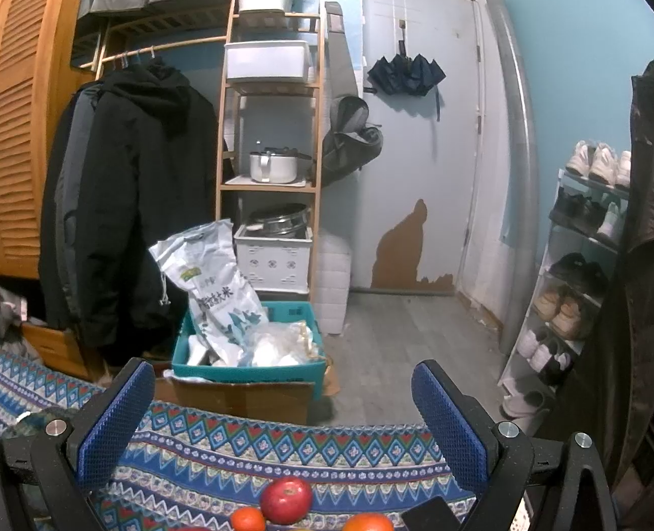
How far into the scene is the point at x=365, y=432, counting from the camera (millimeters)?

Estimated at 462 mm.

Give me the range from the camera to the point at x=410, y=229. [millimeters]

It's roughly 1770 mm from the lens.

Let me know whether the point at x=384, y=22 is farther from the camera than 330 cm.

No

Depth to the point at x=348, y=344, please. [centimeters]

It's about 136.4 cm away.

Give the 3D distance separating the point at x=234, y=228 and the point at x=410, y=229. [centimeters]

About 106.7 cm.

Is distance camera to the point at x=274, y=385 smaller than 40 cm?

No

